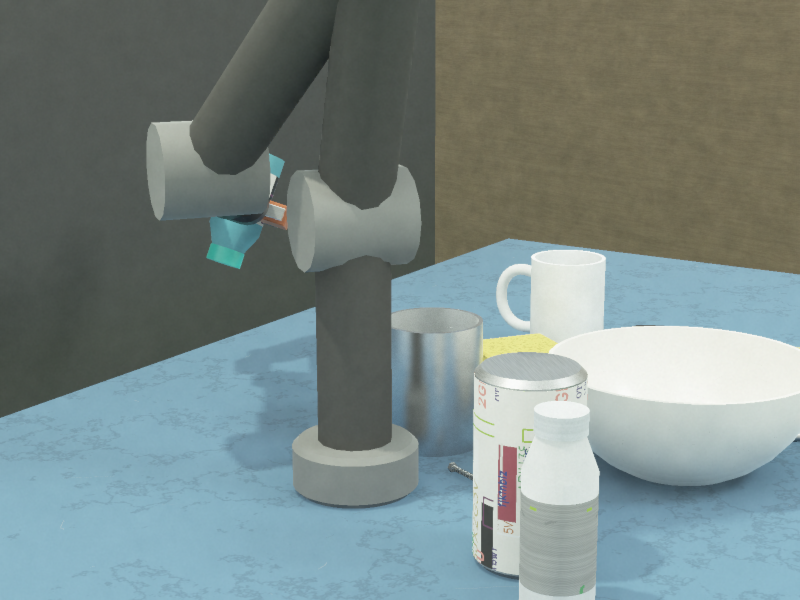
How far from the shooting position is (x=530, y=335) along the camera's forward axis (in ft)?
3.963

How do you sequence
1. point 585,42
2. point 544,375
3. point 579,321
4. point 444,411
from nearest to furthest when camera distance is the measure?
point 544,375, point 444,411, point 579,321, point 585,42

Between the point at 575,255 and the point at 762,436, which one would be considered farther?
the point at 575,255

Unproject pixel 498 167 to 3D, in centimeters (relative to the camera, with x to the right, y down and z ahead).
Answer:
(33.8, -45.5, 480.6)

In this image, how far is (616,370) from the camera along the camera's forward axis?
1.063 meters

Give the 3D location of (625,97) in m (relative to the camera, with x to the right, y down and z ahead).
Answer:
(0.694, -0.624, 4.313)

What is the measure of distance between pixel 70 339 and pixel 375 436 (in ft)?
1.602

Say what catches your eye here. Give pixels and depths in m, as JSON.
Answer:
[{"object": "mug", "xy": [436, 377], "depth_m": 1.001}]

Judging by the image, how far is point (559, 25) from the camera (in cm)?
448.0

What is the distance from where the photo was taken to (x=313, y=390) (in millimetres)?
1169

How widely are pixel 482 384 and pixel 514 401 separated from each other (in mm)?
24

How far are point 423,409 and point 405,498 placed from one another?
8.8cm

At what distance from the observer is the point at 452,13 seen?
15.956 feet

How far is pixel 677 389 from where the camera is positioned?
1.065 m

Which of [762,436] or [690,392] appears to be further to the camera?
[690,392]

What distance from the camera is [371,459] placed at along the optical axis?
0.916 meters

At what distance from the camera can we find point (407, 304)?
144.7 cm

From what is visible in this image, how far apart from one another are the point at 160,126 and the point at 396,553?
319 millimetres
